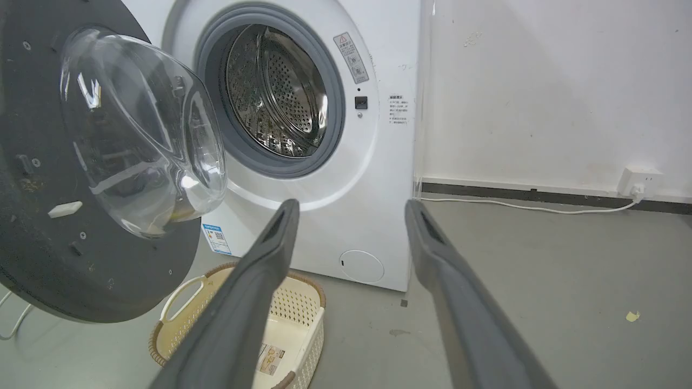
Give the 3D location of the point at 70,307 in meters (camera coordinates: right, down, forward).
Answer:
(-0.268, 0.114, 0.245)

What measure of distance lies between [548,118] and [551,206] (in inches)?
12.33

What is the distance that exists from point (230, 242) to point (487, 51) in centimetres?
95.4

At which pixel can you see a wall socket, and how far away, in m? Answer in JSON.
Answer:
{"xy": [639, 179], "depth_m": 0.775}

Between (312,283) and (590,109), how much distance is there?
93.6cm

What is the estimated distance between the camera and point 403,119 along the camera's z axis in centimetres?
43.7

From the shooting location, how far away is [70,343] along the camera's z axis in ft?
2.061

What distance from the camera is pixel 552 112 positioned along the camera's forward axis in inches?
31.61

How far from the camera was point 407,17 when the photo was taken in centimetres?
36.7

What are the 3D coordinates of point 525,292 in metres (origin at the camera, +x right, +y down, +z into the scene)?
(0.450, 0.251, 0.646)

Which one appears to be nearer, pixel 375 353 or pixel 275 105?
pixel 375 353

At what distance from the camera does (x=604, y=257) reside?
704mm

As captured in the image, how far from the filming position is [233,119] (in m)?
0.641

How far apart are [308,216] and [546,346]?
0.575 metres

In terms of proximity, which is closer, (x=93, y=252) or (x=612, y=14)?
(x=93, y=252)

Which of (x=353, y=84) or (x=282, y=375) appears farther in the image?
(x=282, y=375)

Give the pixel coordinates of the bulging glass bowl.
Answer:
(140, 134)

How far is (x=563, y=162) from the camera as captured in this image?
863mm

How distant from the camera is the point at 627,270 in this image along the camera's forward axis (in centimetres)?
65.7
